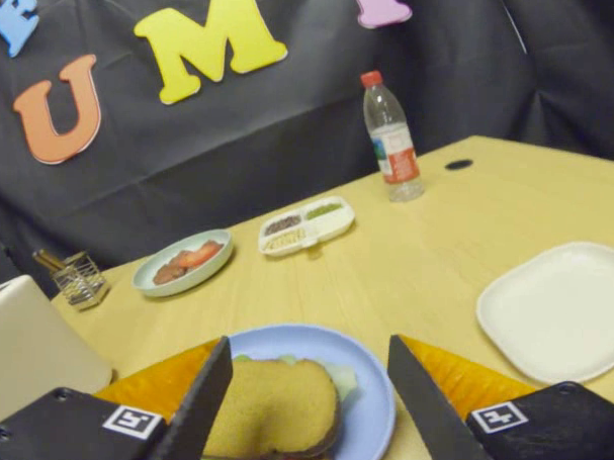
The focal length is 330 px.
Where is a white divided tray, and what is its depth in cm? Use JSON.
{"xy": [307, 224], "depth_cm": 54.9}
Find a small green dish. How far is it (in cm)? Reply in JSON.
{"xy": [184, 263], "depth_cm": 53.5}
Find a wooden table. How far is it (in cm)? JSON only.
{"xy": [430, 263], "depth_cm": 33.6}
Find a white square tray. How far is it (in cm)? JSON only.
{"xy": [577, 310], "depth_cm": 16.7}
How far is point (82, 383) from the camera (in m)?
0.199
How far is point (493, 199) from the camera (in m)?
0.414
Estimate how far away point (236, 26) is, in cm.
74.0
